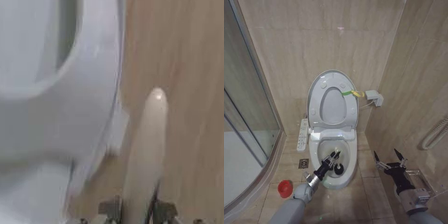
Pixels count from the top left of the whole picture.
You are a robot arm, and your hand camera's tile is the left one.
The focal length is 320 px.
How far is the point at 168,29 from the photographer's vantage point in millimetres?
852

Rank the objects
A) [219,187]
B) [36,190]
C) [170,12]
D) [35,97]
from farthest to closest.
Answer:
[170,12]
[219,187]
[36,190]
[35,97]

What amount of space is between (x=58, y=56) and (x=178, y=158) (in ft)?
1.301

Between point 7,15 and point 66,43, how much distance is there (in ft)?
0.284

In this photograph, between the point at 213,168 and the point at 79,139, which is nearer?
the point at 79,139

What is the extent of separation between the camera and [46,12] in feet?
1.593

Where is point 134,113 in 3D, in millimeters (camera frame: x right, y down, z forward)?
(60, 2, 864)

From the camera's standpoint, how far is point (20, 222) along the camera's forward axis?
0.448 metres

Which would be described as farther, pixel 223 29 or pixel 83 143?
pixel 223 29

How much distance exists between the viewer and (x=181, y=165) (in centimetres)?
74.1

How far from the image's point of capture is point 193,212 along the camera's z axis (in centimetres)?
69.4

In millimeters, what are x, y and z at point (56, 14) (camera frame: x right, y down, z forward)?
(-85, -112, 485)

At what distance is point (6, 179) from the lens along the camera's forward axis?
43.8 cm

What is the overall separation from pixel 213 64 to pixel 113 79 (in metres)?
0.345

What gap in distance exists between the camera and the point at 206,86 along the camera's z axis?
74.1 centimetres

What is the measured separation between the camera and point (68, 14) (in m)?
0.483

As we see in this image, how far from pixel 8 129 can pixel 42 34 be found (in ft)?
0.427
